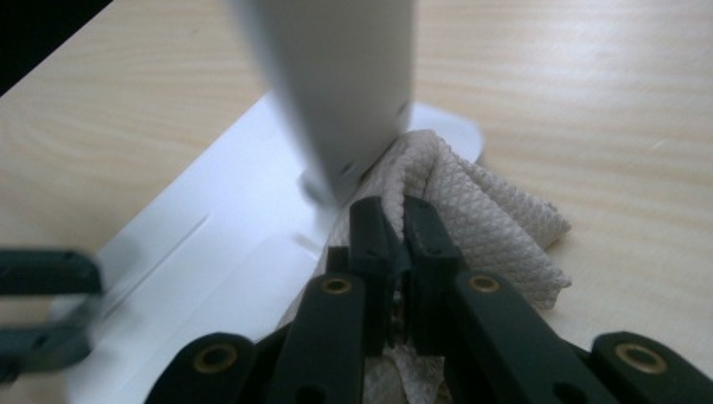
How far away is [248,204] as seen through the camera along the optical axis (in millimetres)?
154

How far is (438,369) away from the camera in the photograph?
81mm

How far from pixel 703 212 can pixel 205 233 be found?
6.97 inches

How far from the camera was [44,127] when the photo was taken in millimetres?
286

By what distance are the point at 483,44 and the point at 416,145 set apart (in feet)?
0.418

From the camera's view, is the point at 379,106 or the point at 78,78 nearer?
the point at 379,106

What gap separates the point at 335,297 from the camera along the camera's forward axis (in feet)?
0.212

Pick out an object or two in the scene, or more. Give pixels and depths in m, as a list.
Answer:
- stem [337,76]: 0.075 m
- beige ribbed cloth [495,223]: 0.087 m

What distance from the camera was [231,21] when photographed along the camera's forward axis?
28.8 centimetres

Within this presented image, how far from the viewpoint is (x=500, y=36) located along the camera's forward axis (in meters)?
0.187

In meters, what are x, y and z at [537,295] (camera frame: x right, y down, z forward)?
(0.046, 0.023, 0.092)

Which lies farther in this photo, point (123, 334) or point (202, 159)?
point (202, 159)

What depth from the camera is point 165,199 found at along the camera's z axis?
0.175m

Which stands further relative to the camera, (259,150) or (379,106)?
(259,150)

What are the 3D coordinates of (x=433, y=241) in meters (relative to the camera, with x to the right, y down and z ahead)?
(0.016, 0.008, 0.074)

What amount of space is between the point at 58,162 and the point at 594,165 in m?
0.317

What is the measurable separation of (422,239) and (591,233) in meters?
0.081

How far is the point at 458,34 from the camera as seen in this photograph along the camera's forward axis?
19.7 centimetres
